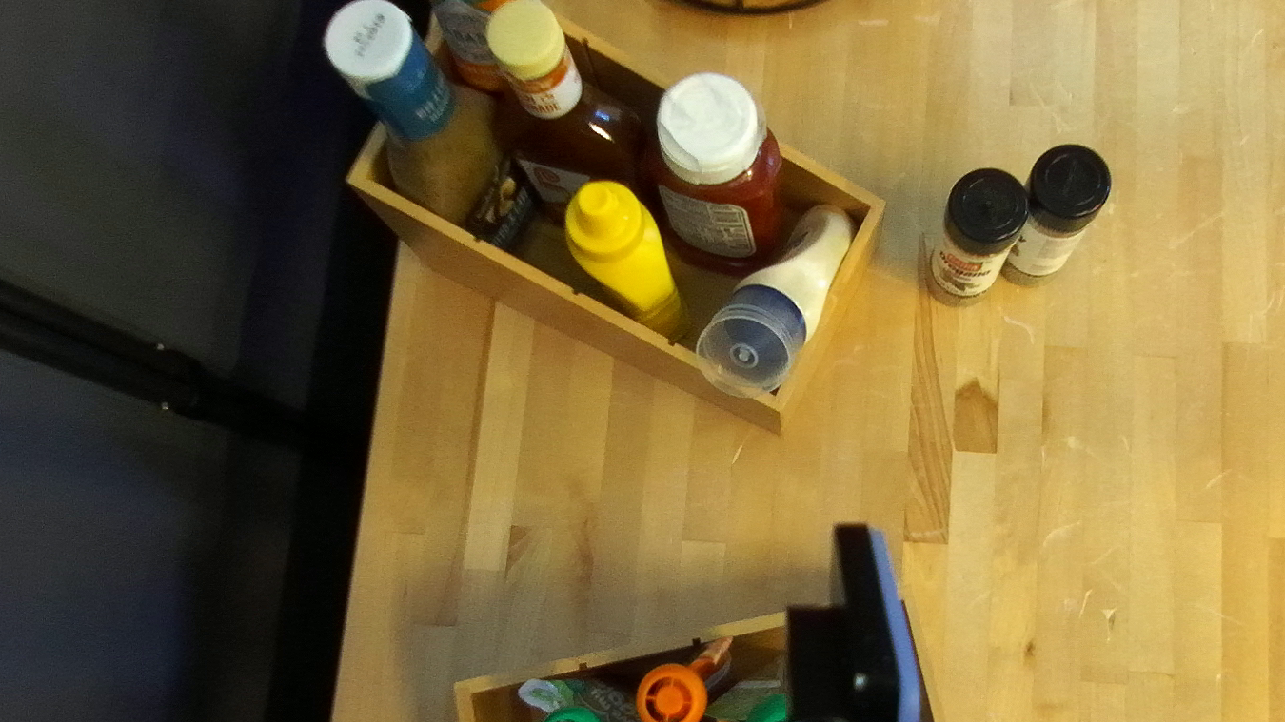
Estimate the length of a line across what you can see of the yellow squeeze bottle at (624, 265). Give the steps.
True size ≈ 4.0 cm
Endpoints: (603, 283), (660, 236)
Size in the image = √((660 − 603)² + (283 − 236)²) = 74 px
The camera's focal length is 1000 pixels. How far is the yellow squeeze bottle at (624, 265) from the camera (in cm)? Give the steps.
Depth = focal length × true size ÷ size in the image = 1000 × 4.0 ÷ 74 = 54.1 cm
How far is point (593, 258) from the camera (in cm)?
53.0
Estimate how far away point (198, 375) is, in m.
0.728
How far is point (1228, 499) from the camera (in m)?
0.627
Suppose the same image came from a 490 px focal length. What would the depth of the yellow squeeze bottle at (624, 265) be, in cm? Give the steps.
Depth = focal length × true size ÷ size in the image = 490 × 4.0 ÷ 74 = 26.5 cm
